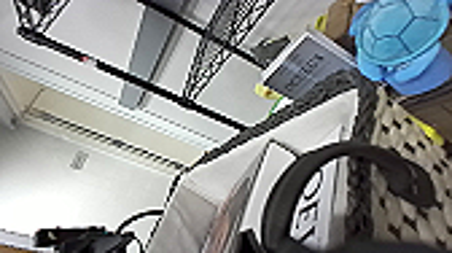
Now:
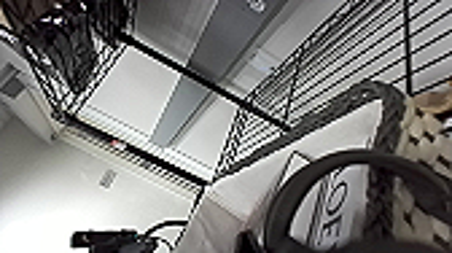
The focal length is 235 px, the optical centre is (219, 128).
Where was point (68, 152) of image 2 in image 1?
[32, 136]
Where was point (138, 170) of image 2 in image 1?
[109, 149]
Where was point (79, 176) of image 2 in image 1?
[47, 160]
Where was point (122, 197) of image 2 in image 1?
[96, 178]
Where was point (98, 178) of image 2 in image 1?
[68, 161]
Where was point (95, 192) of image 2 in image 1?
[67, 175]
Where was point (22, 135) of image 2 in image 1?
out of view
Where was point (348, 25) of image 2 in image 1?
out of view
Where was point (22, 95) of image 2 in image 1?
out of view
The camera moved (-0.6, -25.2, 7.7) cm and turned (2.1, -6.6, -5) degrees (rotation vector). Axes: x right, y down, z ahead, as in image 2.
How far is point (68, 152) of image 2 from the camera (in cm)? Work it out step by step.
Same point in image 1: (32, 136)
Lens distortion: small
With the camera's turn undone = (32, 136) rotated by (-2.1, 6.6, 5) degrees = (72, 130)
Shift in y = 130 - 152 = -22 px
Pixels from centre = 130 - 128 = 2 px
Depth = (focal length · move down - pixels from centre · move ahead) / shift = (235 · (-25.2) - 2 · 7.7) / (-22) = (-5922 - 15.4) / (-22) = -5937.4 / (-22) = 269.9 cm
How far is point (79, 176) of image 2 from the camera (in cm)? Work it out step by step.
Same point in image 1: (47, 160)
Lens distortion: small
With the camera's turn undone = (47, 160) rotated by (-2.1, 6.6, 5) degrees = (83, 153)
Shift in y = 153 - 176 = -23 px
Pixels from centre = 153 - 128 = 25 px
Depth = (focal length · move down - pixels from centre · move ahead) / shift = (235 · (-25.2) - 25 · 7.7) / (-23) = (-5922 - 192.5) / (-23) = -6114.5 / (-23) = 265.8 cm
